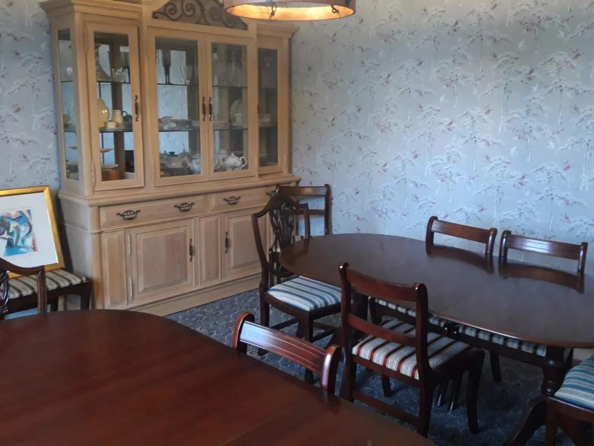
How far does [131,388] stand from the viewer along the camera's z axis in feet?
4.90

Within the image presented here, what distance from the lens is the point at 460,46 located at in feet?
11.2

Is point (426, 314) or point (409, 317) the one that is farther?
point (409, 317)

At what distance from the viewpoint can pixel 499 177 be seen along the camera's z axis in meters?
3.36

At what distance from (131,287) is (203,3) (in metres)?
1.93

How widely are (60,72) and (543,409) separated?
3172 millimetres

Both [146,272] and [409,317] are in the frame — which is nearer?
[409,317]

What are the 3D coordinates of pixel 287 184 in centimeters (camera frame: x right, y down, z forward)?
(-7, -31, 441)

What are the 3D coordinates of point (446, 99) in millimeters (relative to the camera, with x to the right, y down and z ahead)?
(959, -790, 3536)

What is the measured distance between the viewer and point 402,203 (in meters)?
3.89

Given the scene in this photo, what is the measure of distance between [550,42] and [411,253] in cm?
144

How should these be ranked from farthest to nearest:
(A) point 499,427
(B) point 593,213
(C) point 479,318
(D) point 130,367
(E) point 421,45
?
(E) point 421,45, (B) point 593,213, (A) point 499,427, (C) point 479,318, (D) point 130,367

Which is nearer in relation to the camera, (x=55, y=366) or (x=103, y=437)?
(x=103, y=437)

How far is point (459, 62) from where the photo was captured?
11.3 feet

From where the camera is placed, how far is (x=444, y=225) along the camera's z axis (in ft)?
10.1

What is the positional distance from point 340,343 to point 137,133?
6.17ft

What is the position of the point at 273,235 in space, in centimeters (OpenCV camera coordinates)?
(-18, 10, 439)

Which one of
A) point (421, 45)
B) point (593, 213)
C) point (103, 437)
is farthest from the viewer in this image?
point (421, 45)

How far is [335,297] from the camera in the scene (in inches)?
117

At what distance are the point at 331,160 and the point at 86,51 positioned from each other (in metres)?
1.88

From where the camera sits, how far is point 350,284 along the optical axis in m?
2.20

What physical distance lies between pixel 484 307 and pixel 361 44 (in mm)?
2445

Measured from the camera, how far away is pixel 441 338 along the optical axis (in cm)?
246
